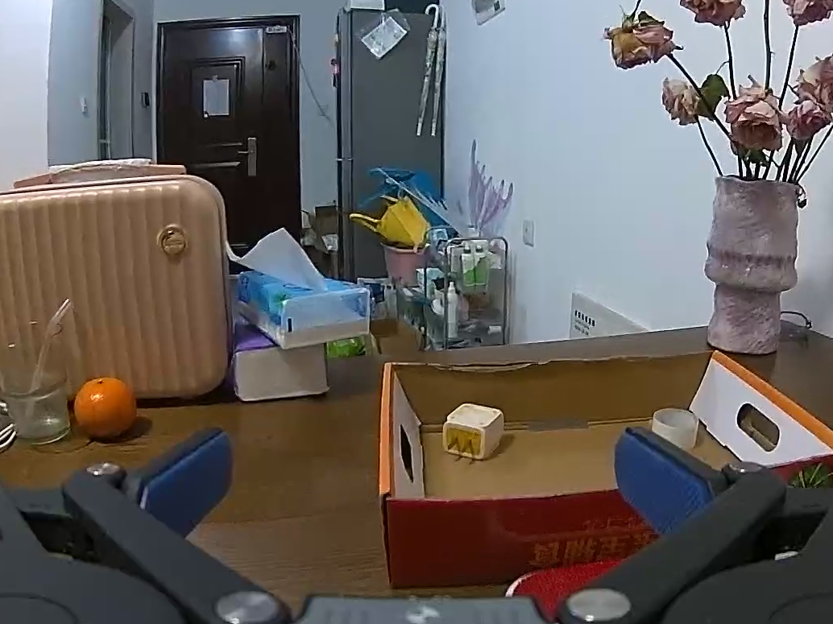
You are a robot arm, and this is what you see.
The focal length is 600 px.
Which side, right or left, should the arm veer to deliberately nudge the round orange fruit at (105, 408)? Format: JSON Answer: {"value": "left"}
Which way should I push the cream cube-shaped plug adapter to get it farther from the round orange fruit at (105, 408): left or right, from the camera's view? Format: JSON Answer: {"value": "right"}
Assuming grippers parked at each side edge of the image and the closer one picks things up, will the left gripper pick up the ribbed peach hard-shell case at (99, 287)? Format: JSON Answer: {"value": "yes"}
